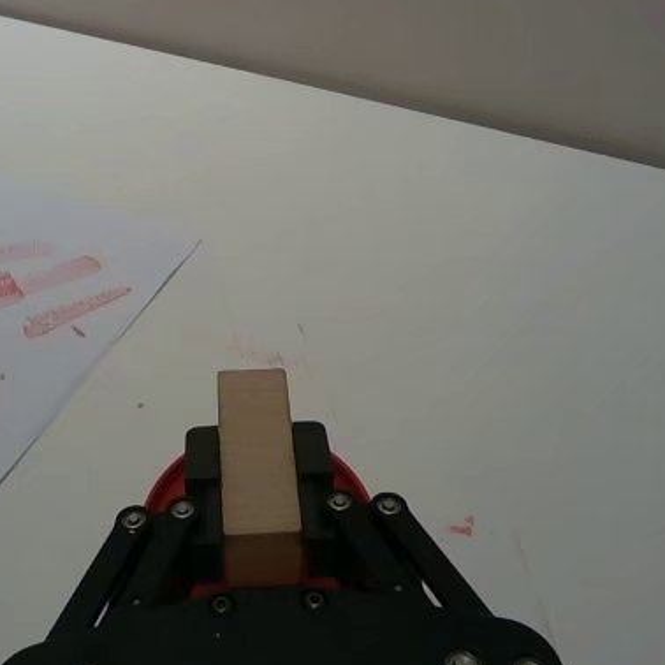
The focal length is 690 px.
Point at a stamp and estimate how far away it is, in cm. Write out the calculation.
Position in the image: (255, 445)
Endpoints: (221, 479), (296, 475)
Apparent span = √((296 - 221)² + (479 - 475)²) = 75 px
Physical span ≈ 1.6 cm
Distance = focal length · physical span / apparent span = 690 · 1.6 / 75 = 14.7 cm
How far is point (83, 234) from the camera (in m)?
0.29
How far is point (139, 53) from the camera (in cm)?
41.3
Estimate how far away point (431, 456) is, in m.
0.21
